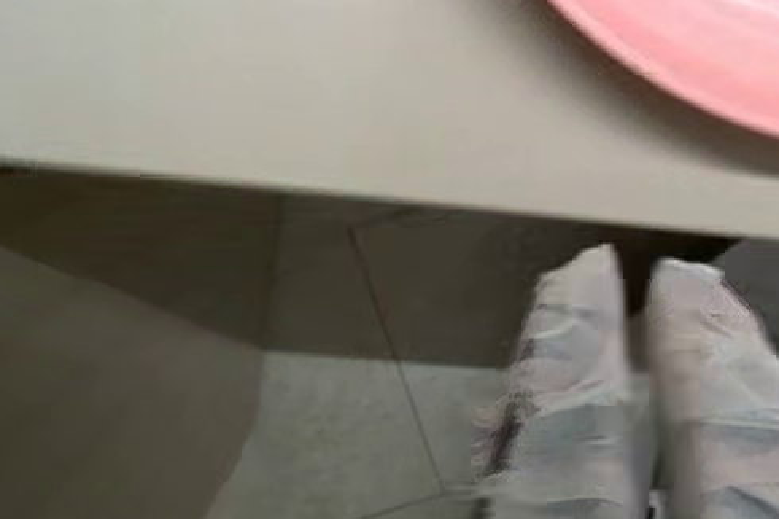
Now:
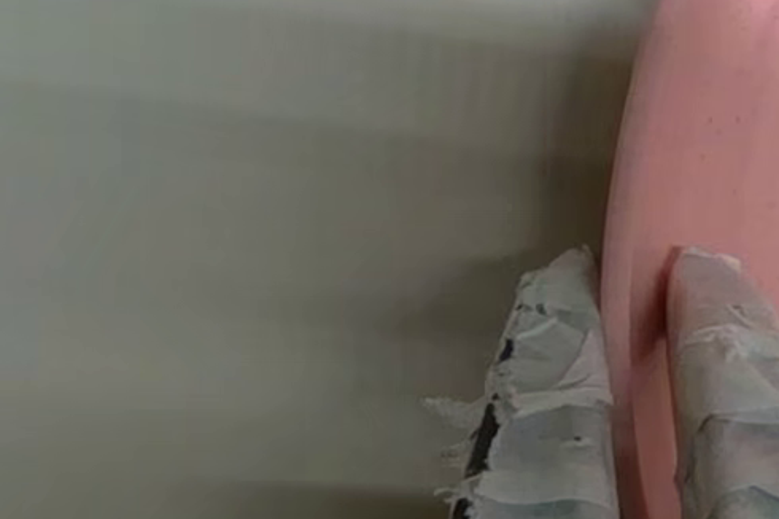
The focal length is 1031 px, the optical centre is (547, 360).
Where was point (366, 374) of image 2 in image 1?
out of view
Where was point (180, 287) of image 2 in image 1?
out of view
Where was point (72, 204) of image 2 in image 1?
out of view
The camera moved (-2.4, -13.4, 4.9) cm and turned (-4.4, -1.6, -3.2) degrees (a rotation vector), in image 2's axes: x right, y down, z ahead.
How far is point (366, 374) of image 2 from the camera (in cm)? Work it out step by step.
In image 1: out of view, so can't triangulate
Depth by eye ~ 13.1 cm
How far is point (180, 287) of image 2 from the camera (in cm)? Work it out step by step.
In image 1: out of view, so can't triangulate
Depth by eye ~ 12.5 cm
